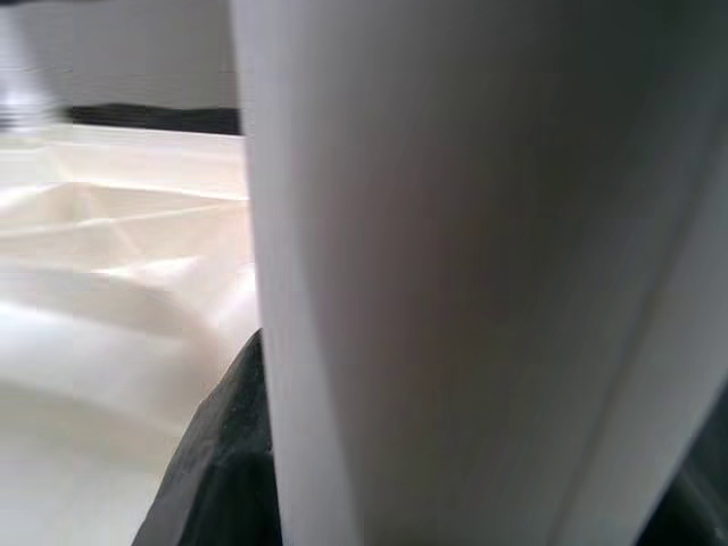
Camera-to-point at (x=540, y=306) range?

1.9 inches.

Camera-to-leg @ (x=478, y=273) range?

1.9 inches.

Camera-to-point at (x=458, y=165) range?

1.8 inches.

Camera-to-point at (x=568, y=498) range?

2.3 inches.

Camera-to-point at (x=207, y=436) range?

2.4 inches.

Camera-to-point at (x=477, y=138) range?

1.7 inches.

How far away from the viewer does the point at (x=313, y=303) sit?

2.2 inches.

